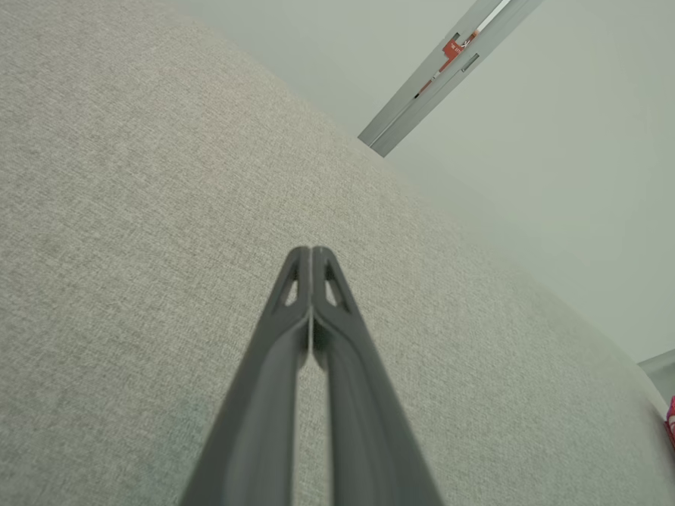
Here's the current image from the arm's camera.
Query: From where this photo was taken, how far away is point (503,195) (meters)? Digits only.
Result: 0.792
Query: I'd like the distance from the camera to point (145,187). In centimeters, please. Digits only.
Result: 18.9
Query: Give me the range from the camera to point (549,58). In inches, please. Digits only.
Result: 24.6
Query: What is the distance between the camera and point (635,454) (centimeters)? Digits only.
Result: 39.0
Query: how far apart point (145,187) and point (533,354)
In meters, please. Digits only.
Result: 0.357
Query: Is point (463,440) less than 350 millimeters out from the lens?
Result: yep
